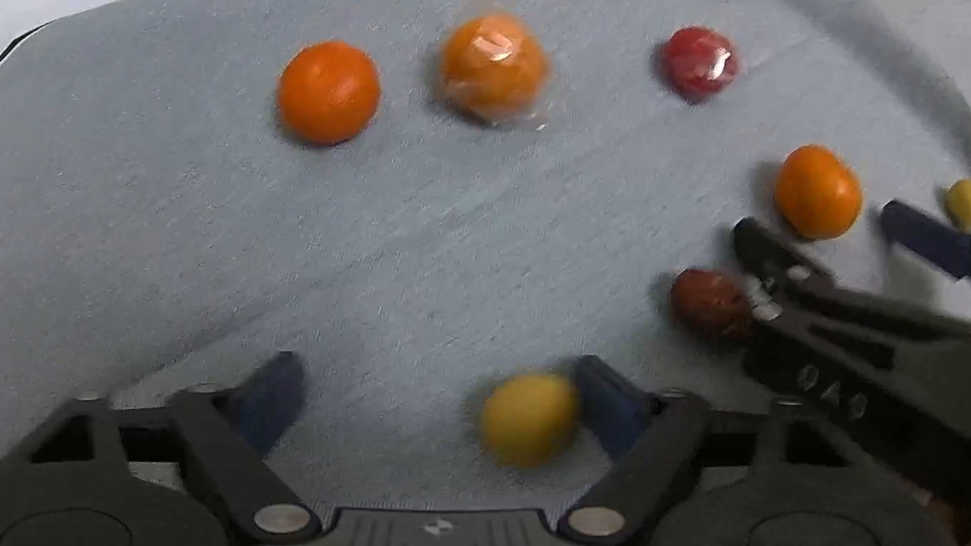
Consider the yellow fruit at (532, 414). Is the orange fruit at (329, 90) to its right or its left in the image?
left
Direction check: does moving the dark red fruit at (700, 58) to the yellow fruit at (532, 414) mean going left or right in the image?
left
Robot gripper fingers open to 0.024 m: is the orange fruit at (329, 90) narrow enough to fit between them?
No
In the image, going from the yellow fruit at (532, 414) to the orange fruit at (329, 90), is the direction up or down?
up
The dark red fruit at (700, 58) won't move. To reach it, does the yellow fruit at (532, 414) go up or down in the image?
up
